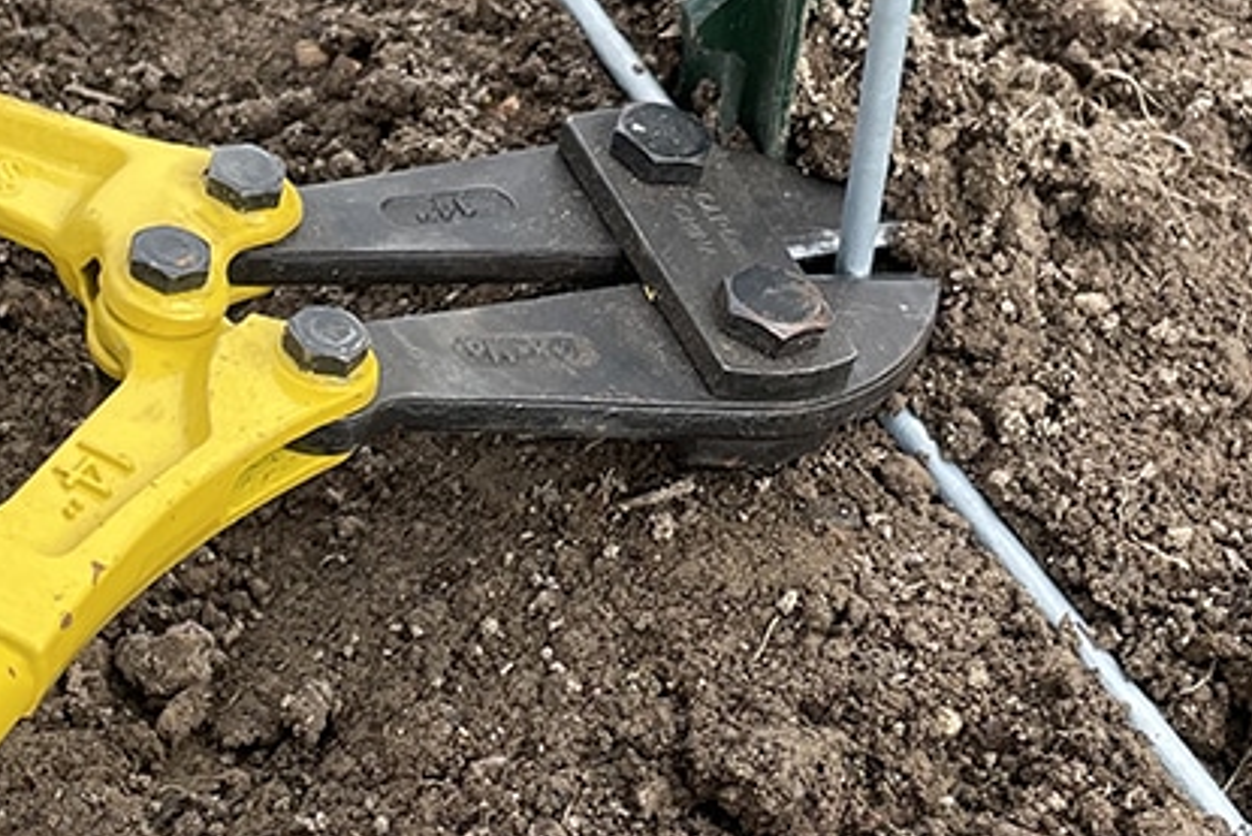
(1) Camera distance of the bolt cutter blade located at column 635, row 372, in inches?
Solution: The depth is 29.5 in.
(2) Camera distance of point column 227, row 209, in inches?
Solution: The depth is 29.1 in.
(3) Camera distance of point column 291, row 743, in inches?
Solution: The depth is 29.5 in.
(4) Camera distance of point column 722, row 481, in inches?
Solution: The depth is 30.6 in.
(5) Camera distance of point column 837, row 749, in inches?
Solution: The depth is 28.9 in.
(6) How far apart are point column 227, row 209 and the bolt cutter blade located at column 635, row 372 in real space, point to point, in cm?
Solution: Straight line: 7.9 cm.
